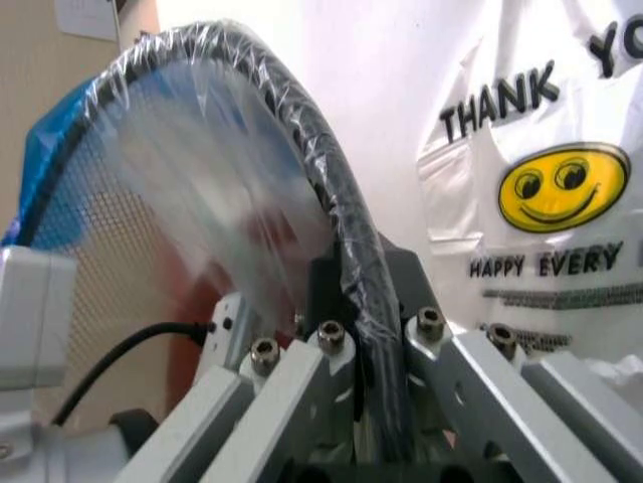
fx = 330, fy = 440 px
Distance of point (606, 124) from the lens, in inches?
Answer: 11.6in
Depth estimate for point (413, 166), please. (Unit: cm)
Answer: 46.5cm
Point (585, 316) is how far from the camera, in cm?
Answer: 31.3cm
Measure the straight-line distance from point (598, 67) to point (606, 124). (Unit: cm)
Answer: 4.1cm
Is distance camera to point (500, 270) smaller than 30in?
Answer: yes
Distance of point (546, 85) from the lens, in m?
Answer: 0.332m
